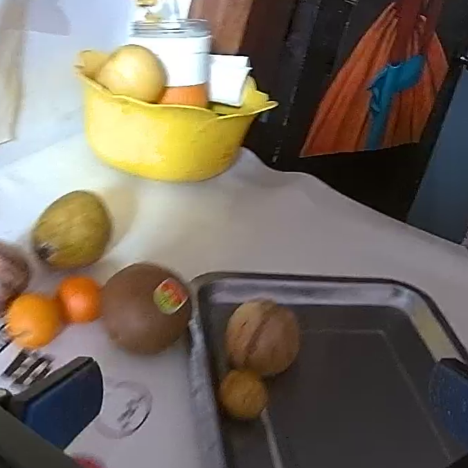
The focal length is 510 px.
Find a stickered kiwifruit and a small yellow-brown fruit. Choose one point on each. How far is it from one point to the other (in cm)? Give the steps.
Stickered kiwifruit: pixel (145, 307), depth ≈ 28.9 cm
Small yellow-brown fruit: pixel (242, 393), depth ≈ 27.7 cm
Difference in the image plane ≈ 7.3 cm
Depth difference = 28.9 - 27.7 = 1.2 cm
Total distance = √(difference in the image plane² + depth difference²) = √(7.3² + 1.2²) = 7.4 cm
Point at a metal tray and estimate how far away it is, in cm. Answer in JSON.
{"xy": [407, 312], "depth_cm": 41.1}
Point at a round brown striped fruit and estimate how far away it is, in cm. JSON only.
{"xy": [263, 336], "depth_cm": 30.6}
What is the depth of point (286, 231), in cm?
50.5
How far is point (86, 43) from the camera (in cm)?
51.8
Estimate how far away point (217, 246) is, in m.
0.446
